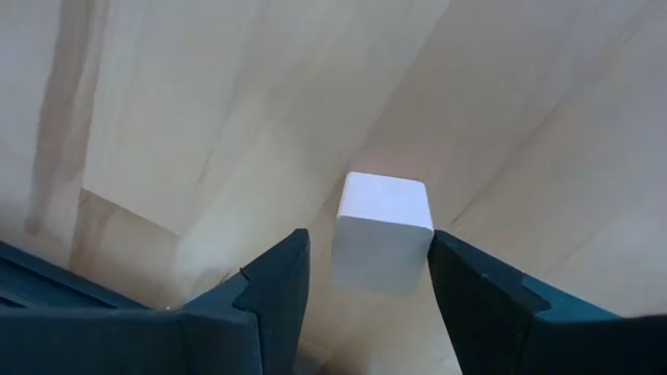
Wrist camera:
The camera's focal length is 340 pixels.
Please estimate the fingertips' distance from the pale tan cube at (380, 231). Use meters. Around 0.014 meters to the pale tan cube at (380, 231).
